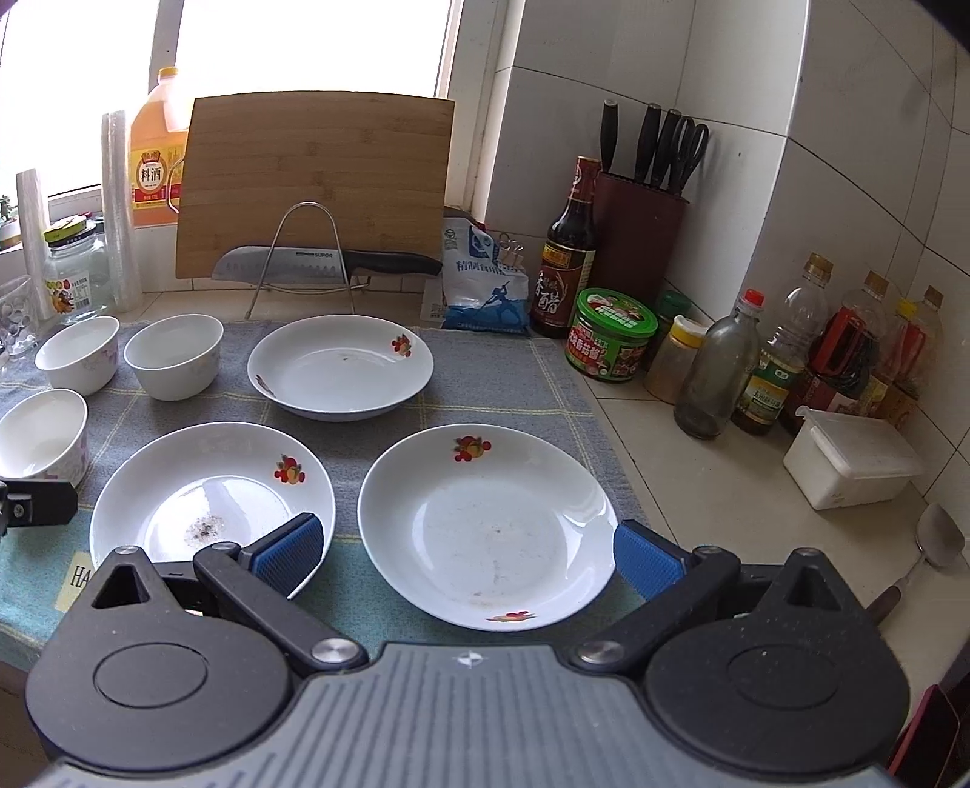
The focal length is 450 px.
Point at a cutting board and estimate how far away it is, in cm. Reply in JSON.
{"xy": [362, 154], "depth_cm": 47.9}
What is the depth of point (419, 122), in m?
0.479
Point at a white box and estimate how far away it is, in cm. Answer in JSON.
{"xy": [843, 460], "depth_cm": 37.1}
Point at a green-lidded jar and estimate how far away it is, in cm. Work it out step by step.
Position in the image: (611, 332)
Edges: (573, 318), (643, 353)
Size in the image = √((643 − 573)² + (353 − 318)²) = 78 px
Actual size ≈ 9.4 cm
Depth = focal length × actual size ÷ size in the image = 450 × 9.4 ÷ 78 = 54.2 cm
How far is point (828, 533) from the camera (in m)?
0.392
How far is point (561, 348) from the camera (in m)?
0.581
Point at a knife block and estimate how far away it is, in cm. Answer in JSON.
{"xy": [638, 220], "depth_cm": 51.9}
